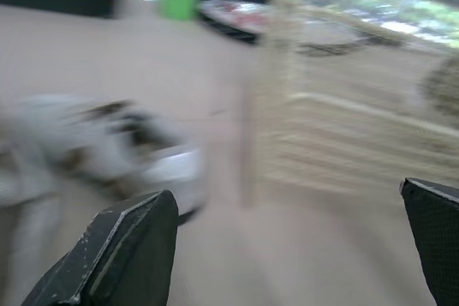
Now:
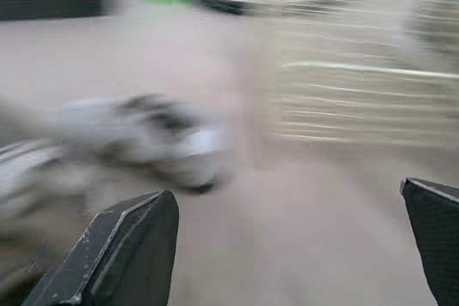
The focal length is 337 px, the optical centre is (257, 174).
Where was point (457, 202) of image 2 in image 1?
on the gripper
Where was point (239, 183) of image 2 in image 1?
[216, 222]
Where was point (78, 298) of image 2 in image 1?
on the gripper
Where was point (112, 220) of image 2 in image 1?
on the gripper
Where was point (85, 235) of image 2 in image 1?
on the gripper
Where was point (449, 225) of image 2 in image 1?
on the gripper
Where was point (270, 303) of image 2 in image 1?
out of view
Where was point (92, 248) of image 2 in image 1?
on the gripper
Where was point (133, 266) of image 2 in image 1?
on the gripper
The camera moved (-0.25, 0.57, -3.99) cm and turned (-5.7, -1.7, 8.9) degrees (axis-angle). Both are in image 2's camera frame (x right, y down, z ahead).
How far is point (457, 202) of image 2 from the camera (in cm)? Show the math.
Match in image 1: it moves with the camera, so can't triangulate
Depth by eye ≈ 7.3 cm
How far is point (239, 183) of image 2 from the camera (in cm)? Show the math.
Match in image 1: (216, 222)
Lens distortion: small
With the camera's turn undone = (216, 222) rotated by (5.7, 1.7, -8.9) degrees = (232, 193)
Parallax in y = 193 − 183 = 10 px
Pixels from centre = 193 − 174 = 19 px
Depth = (focal length × move down − pixels from centre × move ahead) / parallax = (337 × 0.57 − 19 × (-3.99)) / 10 = (192.09 − (-75.81)) / 10 = 267.9 / 10 = 26.8 cm
